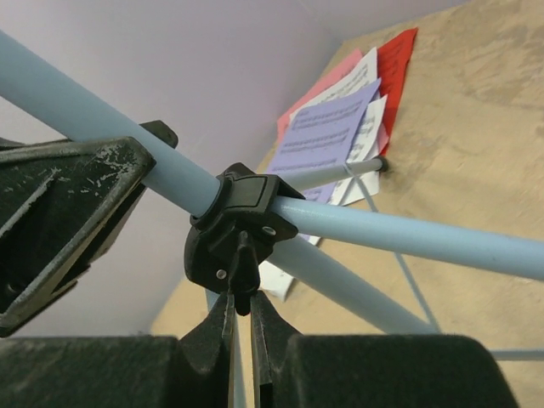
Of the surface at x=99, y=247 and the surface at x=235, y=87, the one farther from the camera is the surface at x=235, y=87.
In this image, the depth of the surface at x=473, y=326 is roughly 28.1 cm.
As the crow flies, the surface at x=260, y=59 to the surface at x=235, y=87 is 7.5 cm.
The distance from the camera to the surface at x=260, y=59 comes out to 73.0 cm.
